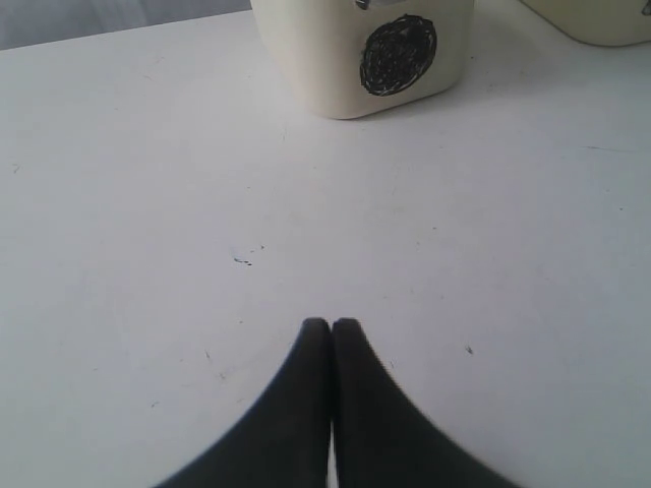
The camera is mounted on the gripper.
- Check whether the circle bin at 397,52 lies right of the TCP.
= Yes.
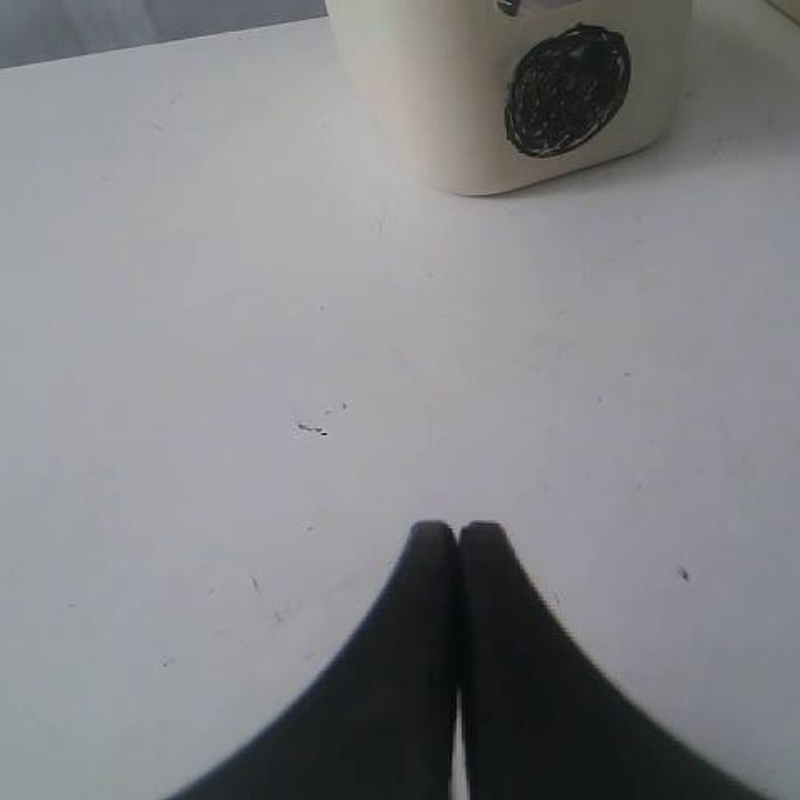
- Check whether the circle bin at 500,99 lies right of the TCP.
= Yes.
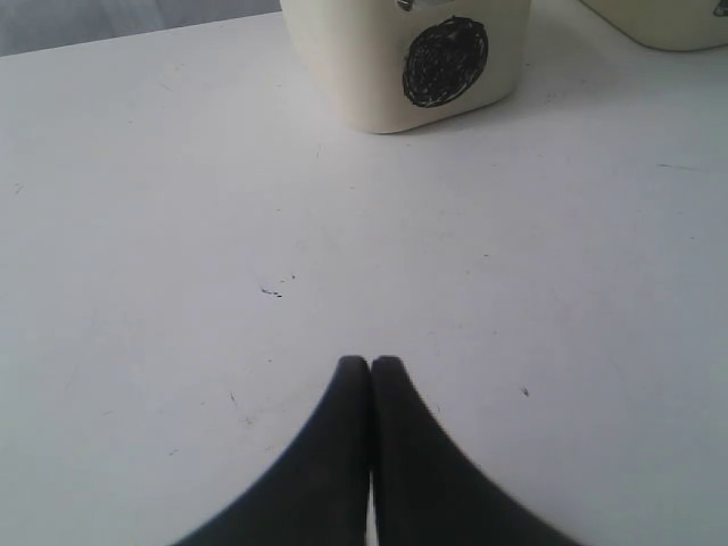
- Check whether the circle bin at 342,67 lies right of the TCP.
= No.
